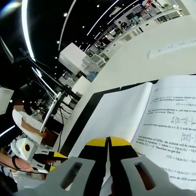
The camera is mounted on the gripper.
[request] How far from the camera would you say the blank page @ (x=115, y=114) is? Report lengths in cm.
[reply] 16.9
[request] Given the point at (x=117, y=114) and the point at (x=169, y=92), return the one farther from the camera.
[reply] point at (x=117, y=114)
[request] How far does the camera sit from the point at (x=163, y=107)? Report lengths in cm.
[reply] 8.6
